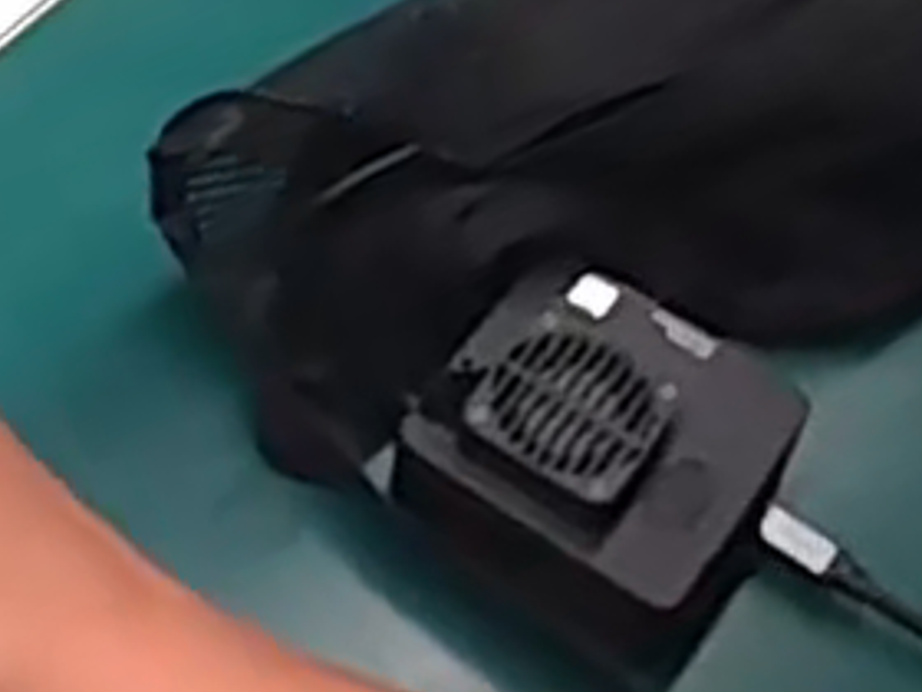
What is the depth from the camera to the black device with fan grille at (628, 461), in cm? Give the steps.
Edges: (452, 357), (766, 513)
Real span across the line of sight ~ 8.4 cm
Apparent span = sqrt((766 - 452)**2 + (513 - 357)**2) = 351 px
Focal length ~ 2180 px
Depth = focal length * real span / apparent span = 2180 * 8.4 / 351 = 52.2 cm
